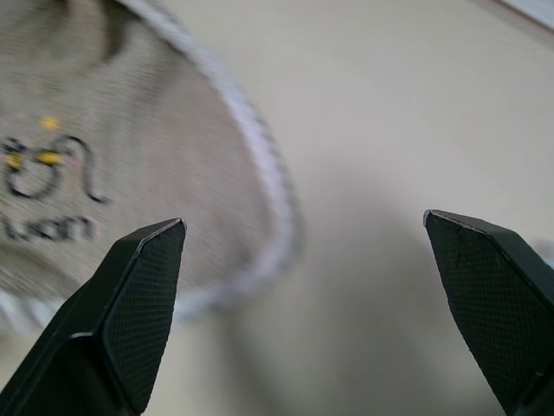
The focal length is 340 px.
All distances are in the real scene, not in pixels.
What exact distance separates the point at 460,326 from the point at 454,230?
2.4cm

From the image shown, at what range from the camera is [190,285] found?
134 mm

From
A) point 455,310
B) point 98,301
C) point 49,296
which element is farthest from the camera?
point 49,296

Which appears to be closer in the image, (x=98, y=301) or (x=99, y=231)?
(x=98, y=301)

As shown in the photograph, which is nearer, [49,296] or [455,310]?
[455,310]

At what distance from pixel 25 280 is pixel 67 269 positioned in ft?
0.047

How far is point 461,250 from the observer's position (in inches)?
3.31

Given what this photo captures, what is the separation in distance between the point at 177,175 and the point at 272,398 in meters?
0.099

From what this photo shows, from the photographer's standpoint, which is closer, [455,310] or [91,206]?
[455,310]

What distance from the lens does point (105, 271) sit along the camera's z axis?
6.8 centimetres

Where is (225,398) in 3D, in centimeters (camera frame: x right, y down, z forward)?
(-1.6, 6.3, 11.3)

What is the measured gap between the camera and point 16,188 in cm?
14.8

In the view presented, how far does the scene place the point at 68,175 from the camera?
15.3cm

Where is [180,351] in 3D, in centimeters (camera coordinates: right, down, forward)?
(-3.2, 5.0, 11.9)

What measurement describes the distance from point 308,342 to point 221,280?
0.041m

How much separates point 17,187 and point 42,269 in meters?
0.043

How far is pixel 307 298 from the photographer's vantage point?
5.40 inches

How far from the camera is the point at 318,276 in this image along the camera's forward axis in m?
0.141

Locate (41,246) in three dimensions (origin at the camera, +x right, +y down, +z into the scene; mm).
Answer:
(-93, 16, 137)

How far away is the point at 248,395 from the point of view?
0.379ft

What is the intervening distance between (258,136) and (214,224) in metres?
0.054

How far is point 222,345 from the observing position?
0.407 ft

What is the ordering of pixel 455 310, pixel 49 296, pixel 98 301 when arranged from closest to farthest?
1. pixel 98 301
2. pixel 455 310
3. pixel 49 296
